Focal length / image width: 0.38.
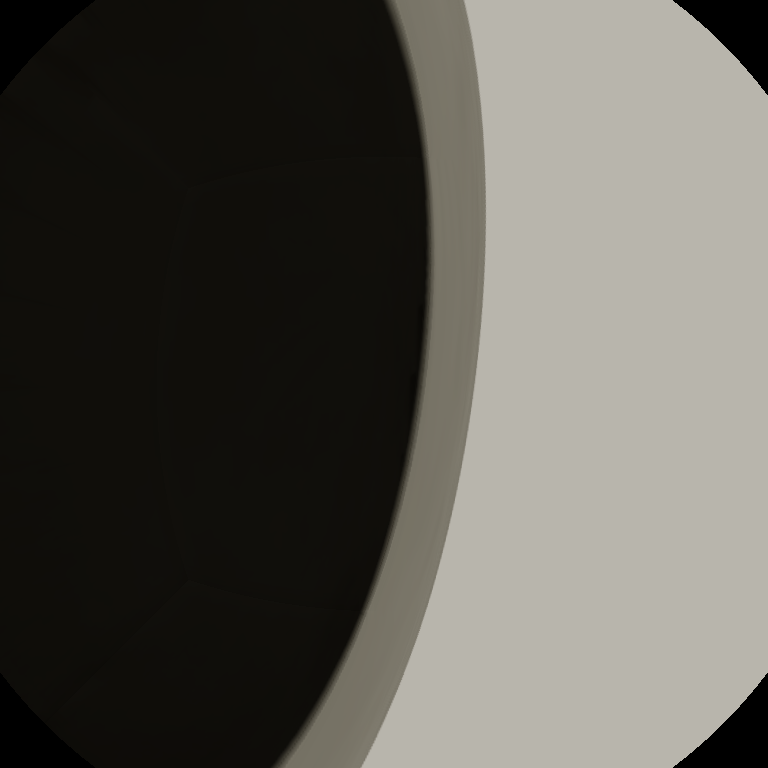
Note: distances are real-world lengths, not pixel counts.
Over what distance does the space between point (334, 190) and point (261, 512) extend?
0.711 feet

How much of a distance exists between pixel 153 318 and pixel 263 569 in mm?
159

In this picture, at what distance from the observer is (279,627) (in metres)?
0.162

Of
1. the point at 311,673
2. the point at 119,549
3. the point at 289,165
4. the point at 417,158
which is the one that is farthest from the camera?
the point at 417,158

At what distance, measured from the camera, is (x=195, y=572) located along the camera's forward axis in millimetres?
97

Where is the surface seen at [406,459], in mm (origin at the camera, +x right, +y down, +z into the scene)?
(41, 139, 518)

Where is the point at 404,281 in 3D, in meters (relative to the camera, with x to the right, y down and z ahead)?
(0.027, -0.133, 0.360)

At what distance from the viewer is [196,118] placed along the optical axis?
6.2cm

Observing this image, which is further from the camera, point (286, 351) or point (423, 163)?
point (423, 163)

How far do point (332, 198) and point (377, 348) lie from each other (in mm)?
160

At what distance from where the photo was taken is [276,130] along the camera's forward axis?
0.105 m

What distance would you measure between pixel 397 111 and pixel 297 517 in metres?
0.444

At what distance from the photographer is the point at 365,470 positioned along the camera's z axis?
31.2cm

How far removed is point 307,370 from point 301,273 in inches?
2.42

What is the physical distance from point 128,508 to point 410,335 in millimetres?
397

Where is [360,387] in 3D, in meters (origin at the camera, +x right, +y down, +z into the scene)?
(-0.022, 0.003, 0.269)

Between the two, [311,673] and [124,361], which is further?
[311,673]

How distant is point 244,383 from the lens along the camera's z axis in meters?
0.129

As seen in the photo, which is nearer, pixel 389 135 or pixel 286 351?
pixel 286 351

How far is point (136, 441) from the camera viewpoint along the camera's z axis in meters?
0.075

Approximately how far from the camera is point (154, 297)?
0.250ft

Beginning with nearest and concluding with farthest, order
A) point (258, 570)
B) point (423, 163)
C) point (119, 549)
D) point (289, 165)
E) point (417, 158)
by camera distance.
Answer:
point (119, 549) < point (289, 165) < point (258, 570) < point (417, 158) < point (423, 163)

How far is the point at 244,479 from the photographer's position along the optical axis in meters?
0.134
